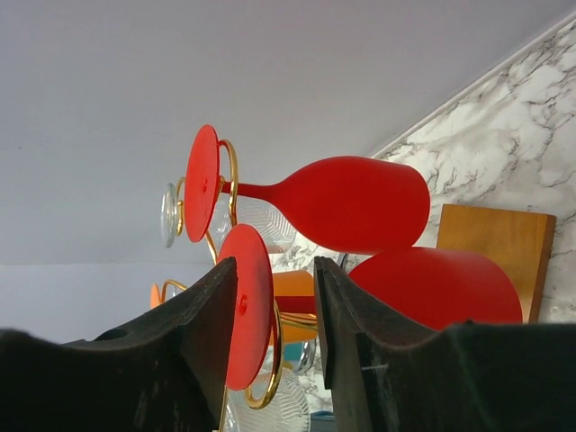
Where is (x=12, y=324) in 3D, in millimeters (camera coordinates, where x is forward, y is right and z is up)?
(848, -679, -258)

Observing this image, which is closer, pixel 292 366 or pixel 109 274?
pixel 292 366

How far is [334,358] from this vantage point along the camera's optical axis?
0.10 m

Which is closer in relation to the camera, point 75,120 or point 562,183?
point 562,183

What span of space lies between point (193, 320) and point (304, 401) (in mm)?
288

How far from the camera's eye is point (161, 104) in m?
0.44

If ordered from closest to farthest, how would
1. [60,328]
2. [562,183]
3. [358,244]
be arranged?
[358,244]
[562,183]
[60,328]

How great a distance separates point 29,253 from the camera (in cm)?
84.4

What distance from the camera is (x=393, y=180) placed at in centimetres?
26.6

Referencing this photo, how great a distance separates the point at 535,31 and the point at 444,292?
1.176ft

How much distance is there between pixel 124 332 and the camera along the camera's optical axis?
0.242 feet

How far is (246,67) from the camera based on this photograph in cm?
39.7

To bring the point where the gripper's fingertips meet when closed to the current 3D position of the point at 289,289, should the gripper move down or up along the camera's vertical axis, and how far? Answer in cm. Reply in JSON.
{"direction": "down", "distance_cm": 5.6}

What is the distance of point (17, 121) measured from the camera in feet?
1.42

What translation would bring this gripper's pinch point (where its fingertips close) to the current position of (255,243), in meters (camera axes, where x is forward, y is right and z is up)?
(0.006, -0.010, 0.009)

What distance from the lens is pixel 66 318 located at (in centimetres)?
90.8

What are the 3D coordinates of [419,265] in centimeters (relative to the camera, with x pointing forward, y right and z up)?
(20.7, 7.6, -2.8)

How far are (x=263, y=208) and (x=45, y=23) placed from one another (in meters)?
0.26

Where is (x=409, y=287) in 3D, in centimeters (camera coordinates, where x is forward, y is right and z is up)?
(19.3, 6.5, -3.8)

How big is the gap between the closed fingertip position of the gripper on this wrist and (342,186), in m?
0.12

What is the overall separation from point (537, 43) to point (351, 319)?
0.45 meters

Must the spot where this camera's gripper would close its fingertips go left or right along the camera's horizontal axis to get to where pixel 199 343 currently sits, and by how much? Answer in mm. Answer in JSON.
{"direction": "left", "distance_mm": 17}

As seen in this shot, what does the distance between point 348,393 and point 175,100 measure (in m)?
0.43

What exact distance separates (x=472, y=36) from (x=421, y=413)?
451 millimetres

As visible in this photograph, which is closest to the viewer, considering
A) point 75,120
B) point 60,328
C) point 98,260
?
point 75,120

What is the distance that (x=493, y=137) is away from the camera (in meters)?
0.42

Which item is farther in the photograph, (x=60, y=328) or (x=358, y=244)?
(x=60, y=328)
